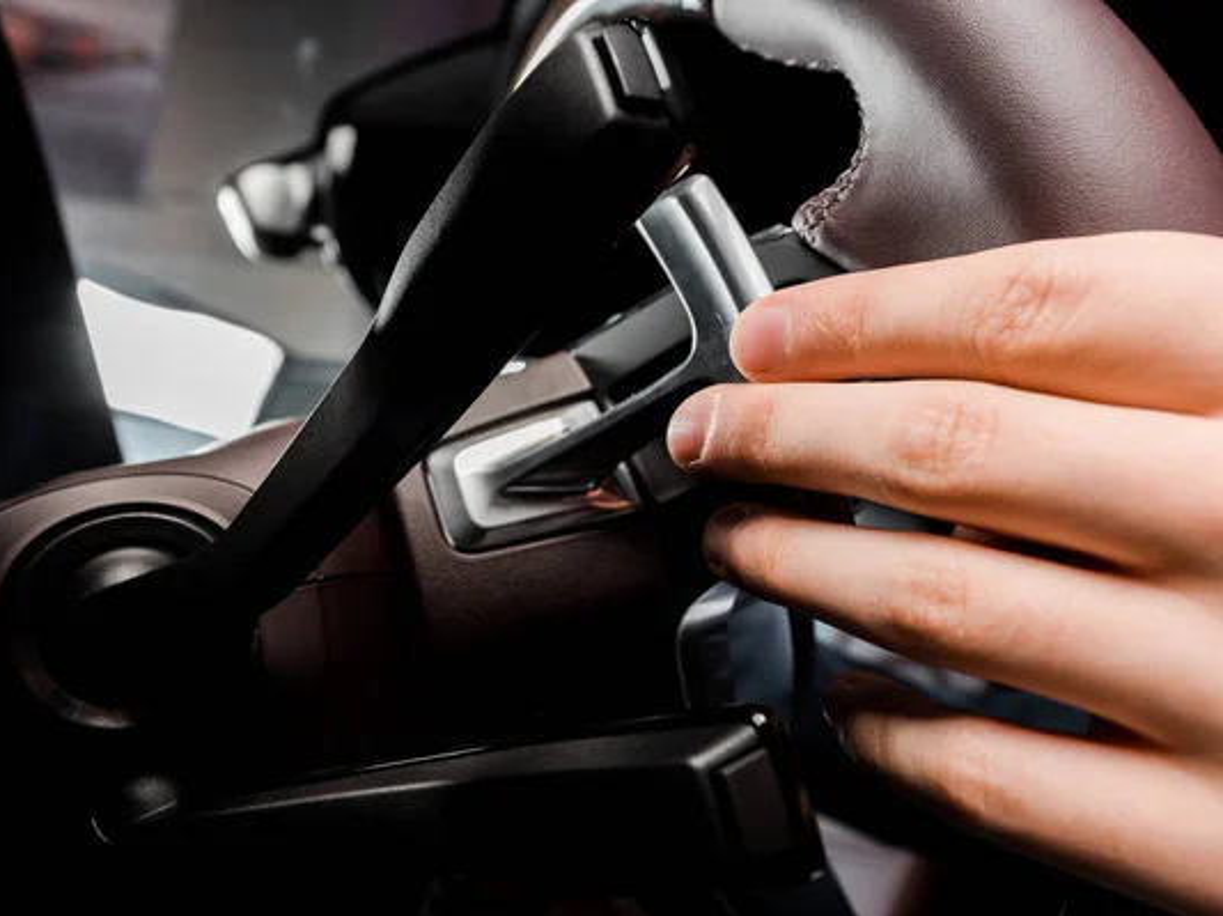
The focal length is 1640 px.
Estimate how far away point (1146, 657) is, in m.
0.249
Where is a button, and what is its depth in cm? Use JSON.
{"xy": [629, 70], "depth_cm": 22.1}
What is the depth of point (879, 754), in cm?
28.2
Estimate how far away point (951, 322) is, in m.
0.263
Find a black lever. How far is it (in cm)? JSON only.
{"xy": [531, 813], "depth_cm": 28.9}
